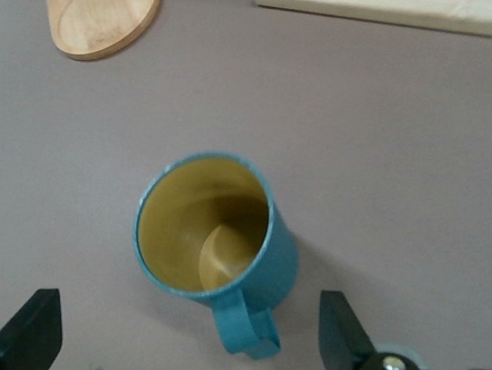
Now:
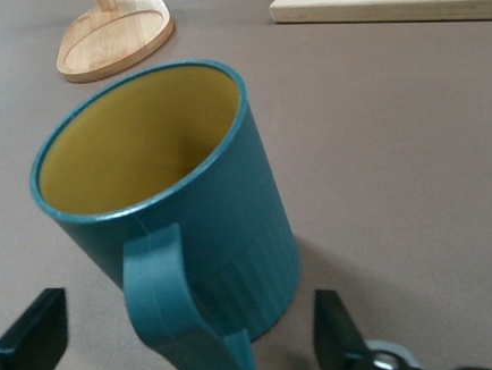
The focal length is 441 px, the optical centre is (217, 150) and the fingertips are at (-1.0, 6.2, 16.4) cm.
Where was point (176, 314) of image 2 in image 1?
[249, 343]
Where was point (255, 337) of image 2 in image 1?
[272, 307]
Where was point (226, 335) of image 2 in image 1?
[257, 312]
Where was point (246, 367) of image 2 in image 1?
[271, 333]
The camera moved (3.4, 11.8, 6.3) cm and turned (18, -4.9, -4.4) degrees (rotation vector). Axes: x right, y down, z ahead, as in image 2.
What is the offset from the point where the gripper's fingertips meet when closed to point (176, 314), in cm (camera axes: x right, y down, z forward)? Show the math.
Same point in image 1: (249, 343)
Lens distortion: small
With the camera's turn undone = (249, 343) rotated by (-18, 4.9, 4.4) degrees = (275, 549)
Shift in y = 549 − 314 = 235 px
Pixels from centre = 549 − 150 = 399 px
Depth = (focal length × move down − pixels from centre × move ahead) / shift = (441 × 11.8 − 399 × 6.3) / 235 = (5203.8 − 2513.7) / 235 = 2690.1 / 235 = 11.4 cm
Right of the camera = (x − centre x) × depth / focal length = (176 − 217) × 11.4 / 441 = -1.1 cm
Down from the camera = (y − centre y) × depth / focal length = (314 − 150) × 11.4 / 441 = 4.2 cm
From the fingertips = (right, down, depth) − fingertips = (-1.1, 4.2, 11.4) − (-1.0, 6.2, 16.4) = (-0.1, -2.0, -5.0) cm
Between the fingers? no
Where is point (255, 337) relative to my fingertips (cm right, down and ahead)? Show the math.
Same point in image 1: (272, 307)
Lens distortion: small
With the camera's turn undone = (272, 307) rotated by (-18, 4.9, 4.4) degrees = (305, 500)
Shift in y = 500 − 337 = 163 px
Pixels from centre = 500 − 150 = 350 px
Depth = (focal length × move down − pixels from centre × move ahead) / shift = (441 × 11.8 − 350 × 6.3) / 163 = (5203.8 − 2205) / 163 = 2998.8 / 163 = 18.4 cm
Right of the camera = (x − centre x) × depth / focal length = (255 − 217) × 18.4 / 441 = 1.6 cm
Down from the camera = (y − centre y) × depth / focal length = (337 − 150) × 18.4 / 441 = 7.8 cm
From the fingertips = (right, down, depth) − fingertips = (1.6, 7.8, 18.4) − (-1.0, 6.2, 16.4) = (2.6, 1.6, 2.0) cm
Between the fingers? no
